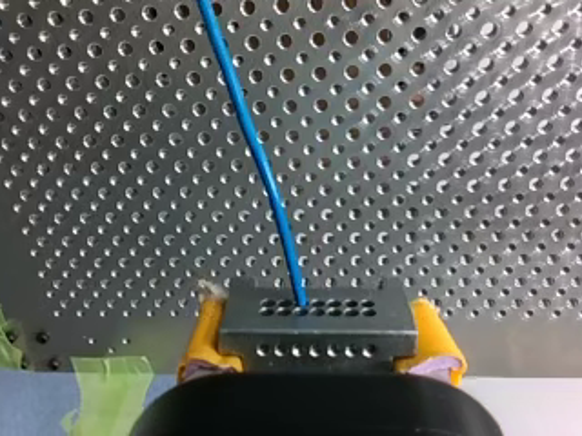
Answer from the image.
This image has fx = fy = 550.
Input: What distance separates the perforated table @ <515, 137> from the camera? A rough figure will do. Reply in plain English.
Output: Roughly 348mm from the viewpoint.
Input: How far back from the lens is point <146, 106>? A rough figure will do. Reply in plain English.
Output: Its depth is about 367mm.
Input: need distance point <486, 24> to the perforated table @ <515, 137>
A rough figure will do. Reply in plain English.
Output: I'd say 74mm.
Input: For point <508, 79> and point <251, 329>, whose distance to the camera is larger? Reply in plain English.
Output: My answer is point <508, 79>.
